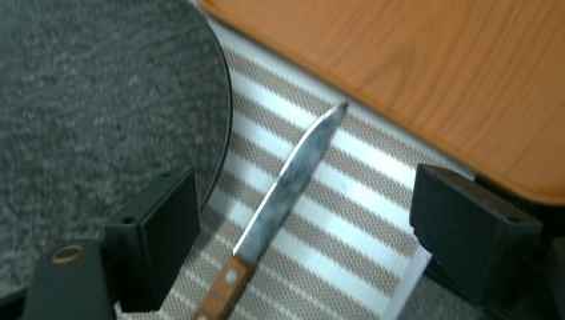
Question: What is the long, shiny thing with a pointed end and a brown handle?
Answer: A knife

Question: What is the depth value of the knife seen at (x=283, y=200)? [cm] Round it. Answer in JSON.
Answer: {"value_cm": 17}

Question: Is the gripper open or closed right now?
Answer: The gripper is open.

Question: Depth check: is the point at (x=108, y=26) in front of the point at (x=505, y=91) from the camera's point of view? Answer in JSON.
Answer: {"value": false}

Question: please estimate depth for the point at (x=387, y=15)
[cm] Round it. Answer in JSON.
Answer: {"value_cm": 19}

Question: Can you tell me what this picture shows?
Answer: A wooden-handled knife lies on a striped cloth between a dark grey rounded surface and a smooth brown wooden one, with black gripper fingers at either side.

